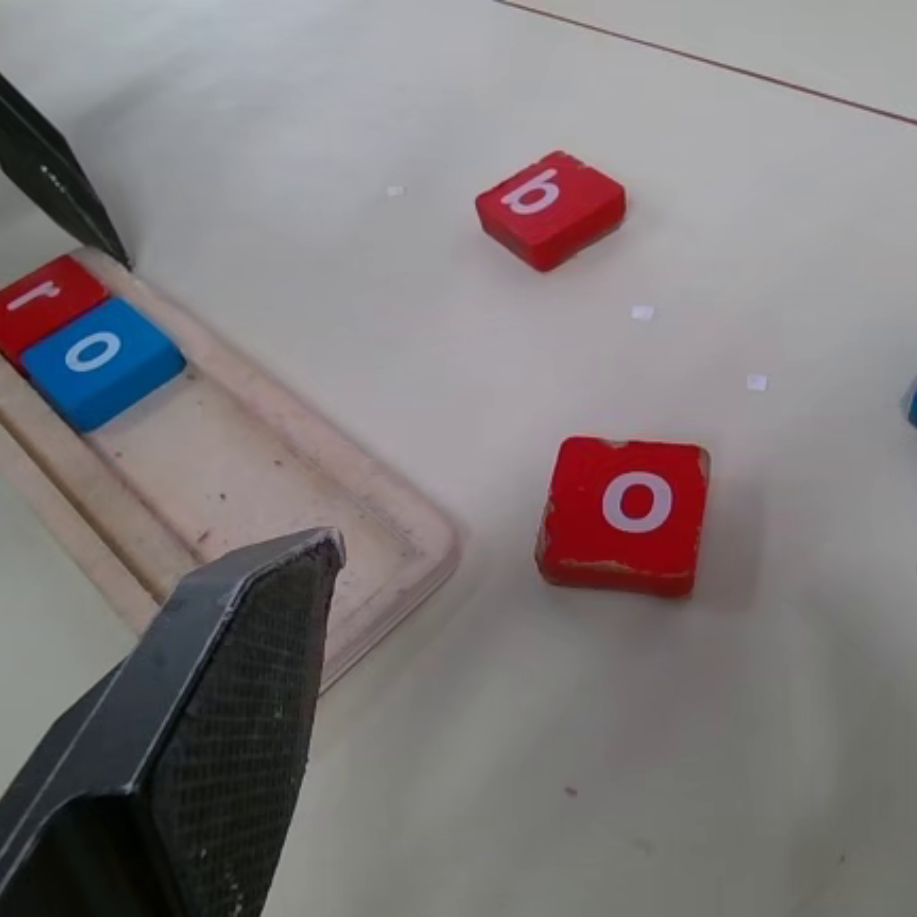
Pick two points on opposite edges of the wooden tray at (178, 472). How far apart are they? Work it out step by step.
Physical size ≈ 6.4 cm
Edge pixels: (94, 581), (260, 369)
Size in the image = √((260 - 94)² + (581 - 369)²) = 269 px
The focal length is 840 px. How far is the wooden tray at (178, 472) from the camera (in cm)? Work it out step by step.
Depth = focal length · physical size / size in the image = 840 · 6.4 / 269 = 20.0 cm
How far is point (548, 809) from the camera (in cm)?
13.9
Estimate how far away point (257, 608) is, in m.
0.078
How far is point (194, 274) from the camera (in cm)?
23.4
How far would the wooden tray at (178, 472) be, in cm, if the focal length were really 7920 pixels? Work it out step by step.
Depth = focal length · physical size / size in the image = 7920 · 6.4 / 269 = 188.4 cm
